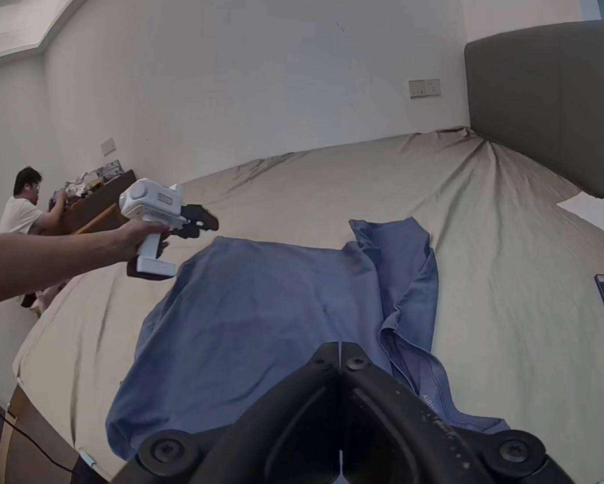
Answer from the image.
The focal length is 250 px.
The photo places pixel (407, 151) at a depth of 37.6 inches.
Between pixel (392, 132) and pixel (529, 124), the lens is nearest to pixel (529, 124).
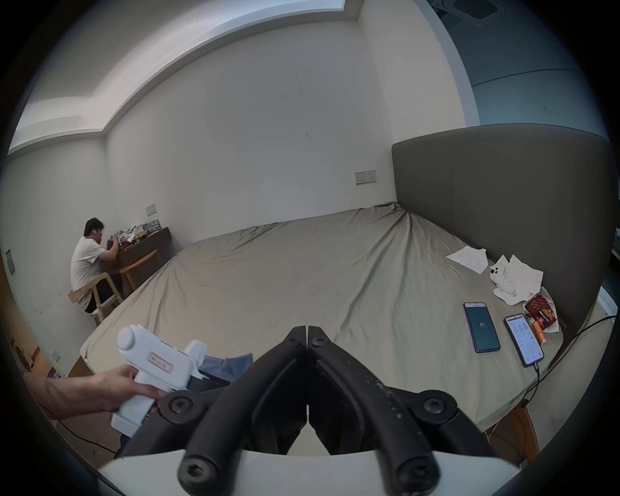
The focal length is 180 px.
The photo places pixel (408, 271) at a depth of 23.0 inches.
Between pixel (181, 252) and pixel (262, 246), the lens is nearest to pixel (262, 246).
